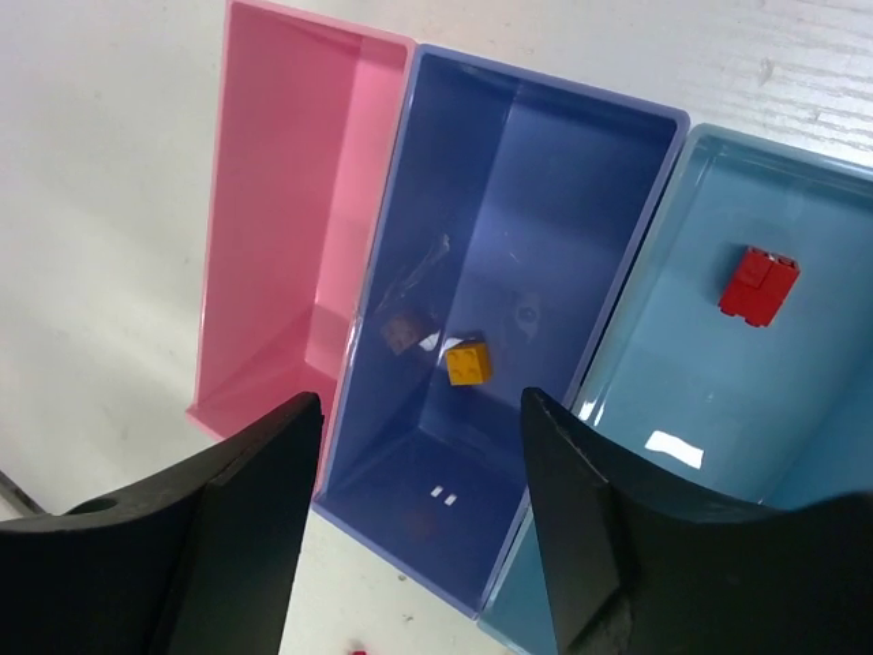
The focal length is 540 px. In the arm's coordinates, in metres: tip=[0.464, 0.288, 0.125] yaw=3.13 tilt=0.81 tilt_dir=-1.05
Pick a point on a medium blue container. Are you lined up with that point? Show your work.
Medium blue container: at (512, 246)
Going straight down, the gripper lands at: (528, 338)
Error right in the picture ≈ -0.006 m
Error up in the picture ≈ 0.039 m
Picture right, in the arm's axes = (cos(yaw), sin(yaw)) = (cos(3.13), sin(3.13)) = (-1.000, 0.012)
Picture up, in the arm's axes = (-sin(yaw), cos(yaw)) = (-0.012, -1.000)
Move = error right · picture right + error up · picture up = -0.006 · (-1.000, 0.012) + 0.039 · (-0.012, -1.000) = (0.006, -0.039) m
Target = tip + move = (0.464, 0.288) + (0.006, -0.039) = (0.470, 0.249) m
Distance to move = √(0.006² + (-0.039)²) = 0.039 m
Lined up (within 0.02 m)? 0.039 ≥ 0.02, so no
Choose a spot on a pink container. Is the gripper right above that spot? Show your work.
Pink container: at (293, 206)
Going straight down, the gripper lands at: (528, 338)
Error right in the picture ≈ -0.099 m
Error up in the picture ≈ 0.057 m
Picture right, in the arm's axes = (cos(yaw), sin(yaw)) = (cos(3.13), sin(3.13)) = (-1.000, 0.012)
Picture up, in the arm's axes = (-sin(yaw), cos(yaw)) = (-0.012, -1.000)
Move = error right · picture right + error up · picture up = -0.099 · (-1.000, 0.012) + 0.057 · (-0.012, -1.000) = (0.098, -0.058) m
Target = tip + move = (0.464, 0.288) + (0.098, -0.058) = (0.562, 0.230) m
Distance to move = √(0.098² + (-0.058)²) = 0.114 m
Lined up (within 0.02 m)? 0.114 ≥ 0.02, so no
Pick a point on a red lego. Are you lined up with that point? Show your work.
Red lego: at (759, 287)
Going straight down, the gripper lands at: (528, 338)
Error right in the picture ≈ 0.081 m
Error up in the picture ≈ 0.028 m
Picture right, in the arm's axes = (cos(yaw), sin(yaw)) = (cos(3.13), sin(3.13)) = (-1.000, 0.012)
Picture up, in the arm's axes = (-sin(yaw), cos(yaw)) = (-0.012, -1.000)
Move = error right · picture right + error up · picture up = 0.081 · (-1.000, 0.012) + 0.028 · (-0.012, -1.000) = (-0.081, -0.027) m
Target = tip + move = (0.464, 0.288) + (-0.081, -0.027) = (0.383, 0.261) m
Distance to move = √((-0.081)² + (-0.027)²) = 0.085 m
Lined up (within 0.02 m)? 0.085 ≥ 0.02, so no
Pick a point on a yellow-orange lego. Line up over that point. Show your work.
Yellow-orange lego: at (467, 362)
Going straight down, the gripper lands at: (528, 338)
Error right in the picture ≈ -0.024 m
Error up in the picture ≈ -0.010 m
Picture right, in the arm's axes = (cos(yaw), sin(yaw)) = (cos(3.13), sin(3.13)) = (-1.000, 0.012)
Picture up, in the arm's axes = (-sin(yaw), cos(yaw)) = (-0.012, -1.000)
Move = error right · picture right + error up · picture up = -0.024 · (-1.000, 0.012) + (-0.010) · (-0.012, -1.000) = (0.024, 0.010) m
Target = tip + move = (0.464, 0.288) + (0.024, 0.010) = (0.488, 0.298) m
Distance to move = √(0.024² + 0.010²) = 0.026 m
Lined up before the move (within 0.02 m)? 0.026 ≥ 0.02, so no
